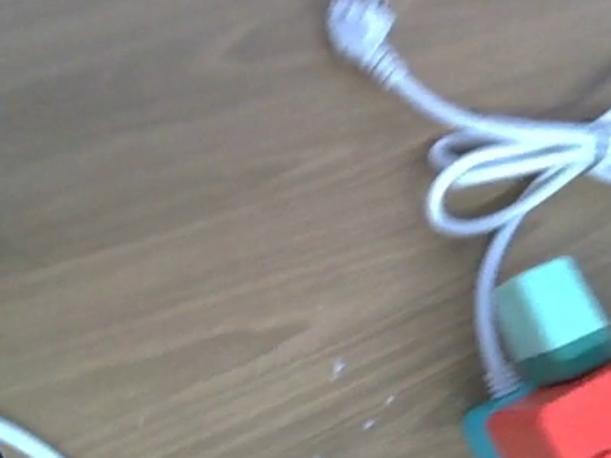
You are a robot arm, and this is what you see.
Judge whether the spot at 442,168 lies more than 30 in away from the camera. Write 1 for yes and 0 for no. 0
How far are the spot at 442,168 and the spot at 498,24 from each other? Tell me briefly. About 4.2 in, straight-line.
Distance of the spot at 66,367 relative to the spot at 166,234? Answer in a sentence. I'd say 2.9 in.
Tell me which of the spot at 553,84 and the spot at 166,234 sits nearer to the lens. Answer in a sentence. The spot at 166,234 is the nearer one.
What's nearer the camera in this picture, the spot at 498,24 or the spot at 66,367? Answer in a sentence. The closer one is the spot at 66,367.
